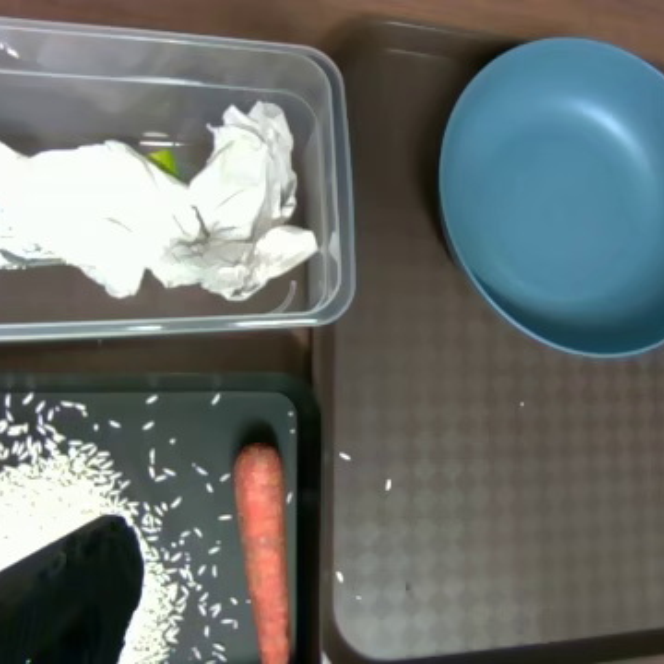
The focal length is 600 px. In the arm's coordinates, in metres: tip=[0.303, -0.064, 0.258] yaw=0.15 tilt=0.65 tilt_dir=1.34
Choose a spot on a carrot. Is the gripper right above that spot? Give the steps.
Carrot: pixel (255, 467)
Going straight down, the gripper lands at: (279, 451)
Offset right in the image ≈ -0.013 m
Offset up in the image ≈ -0.007 m
Image right, in the arm's axes = (cos(yaw), sin(yaw)) = (cos(0.15), sin(0.15)) = (0.989, 0.149)
Image up, in the arm's axes = (-sin(yaw), cos(yaw)) = (-0.149, 0.989)
Move = offset right × image right + offset up × image up = -0.013 × (0.989, 0.149) + (-0.007) × (-0.149, 0.989) = (-0.012, -0.009) m
New position = tip + move = (0.303, -0.064) + (-0.012, -0.009) = (0.291, -0.073) m
Length of the move = √((-0.012)² + (-0.009)²) = 0.015 m
Lined up (within 0.02 m)? 0.015 < 0.02, so yes
